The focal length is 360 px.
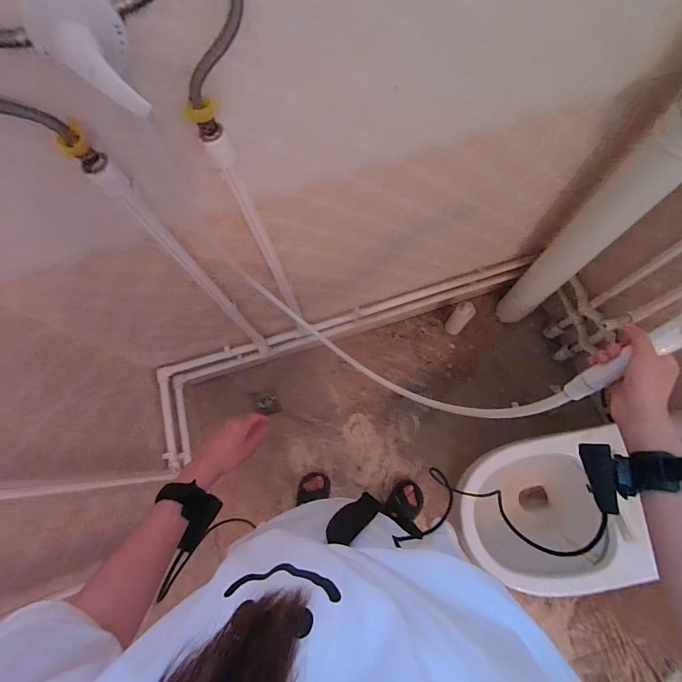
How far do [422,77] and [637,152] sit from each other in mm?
521

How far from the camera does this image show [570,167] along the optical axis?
0.815 m

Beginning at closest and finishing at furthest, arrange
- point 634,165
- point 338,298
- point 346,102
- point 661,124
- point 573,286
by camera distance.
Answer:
point 346,102 < point 661,124 < point 634,165 < point 338,298 < point 573,286

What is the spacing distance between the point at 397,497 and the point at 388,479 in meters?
0.090

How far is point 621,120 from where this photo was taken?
707 mm

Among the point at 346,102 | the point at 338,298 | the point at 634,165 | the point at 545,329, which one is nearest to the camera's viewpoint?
the point at 346,102

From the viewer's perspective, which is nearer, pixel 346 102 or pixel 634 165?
pixel 346 102

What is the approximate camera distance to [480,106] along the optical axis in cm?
62.4

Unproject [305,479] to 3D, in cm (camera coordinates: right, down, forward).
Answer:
(-13.6, 52.4, 135.9)

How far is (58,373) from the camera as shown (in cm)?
76.9

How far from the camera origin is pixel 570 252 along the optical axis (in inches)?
41.54

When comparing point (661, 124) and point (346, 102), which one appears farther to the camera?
point (661, 124)

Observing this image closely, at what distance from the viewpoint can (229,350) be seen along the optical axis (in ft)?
3.919

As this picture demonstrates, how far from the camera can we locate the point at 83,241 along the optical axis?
0.613m

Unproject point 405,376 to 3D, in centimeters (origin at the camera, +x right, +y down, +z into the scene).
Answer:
(27.3, 14.9, 151.0)

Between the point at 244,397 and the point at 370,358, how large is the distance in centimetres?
53.5

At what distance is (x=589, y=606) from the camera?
1.206 metres

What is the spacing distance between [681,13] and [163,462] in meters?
1.468

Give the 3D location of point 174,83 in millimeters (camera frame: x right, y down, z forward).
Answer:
(-186, -287, 389)

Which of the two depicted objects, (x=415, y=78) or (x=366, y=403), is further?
(x=366, y=403)

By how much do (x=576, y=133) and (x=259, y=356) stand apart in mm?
1062

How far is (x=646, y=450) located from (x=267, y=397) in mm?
1227

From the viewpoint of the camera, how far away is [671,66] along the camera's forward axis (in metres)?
0.597
